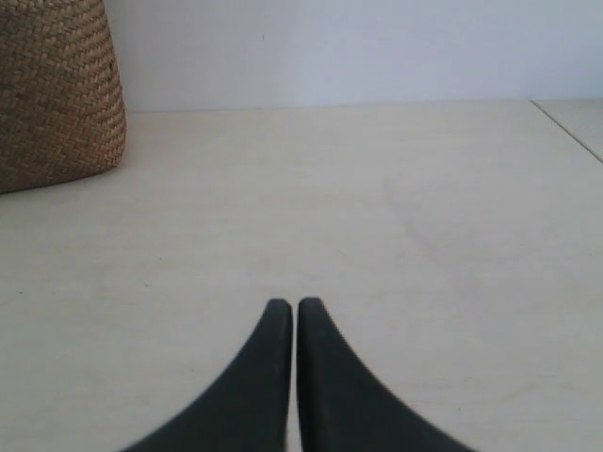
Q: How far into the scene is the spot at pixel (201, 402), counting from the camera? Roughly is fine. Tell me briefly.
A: Estimated at 71mm.
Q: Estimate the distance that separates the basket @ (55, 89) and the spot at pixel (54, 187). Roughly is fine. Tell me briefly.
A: Approximately 116mm.
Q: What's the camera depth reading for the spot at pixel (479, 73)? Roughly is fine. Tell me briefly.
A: Estimated at 642mm.
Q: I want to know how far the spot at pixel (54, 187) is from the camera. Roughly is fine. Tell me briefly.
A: Around 504mm.
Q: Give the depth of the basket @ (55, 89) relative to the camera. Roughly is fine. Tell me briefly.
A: Estimated at 439mm.
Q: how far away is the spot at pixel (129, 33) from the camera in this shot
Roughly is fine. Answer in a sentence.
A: It's roughly 584mm from the lens.
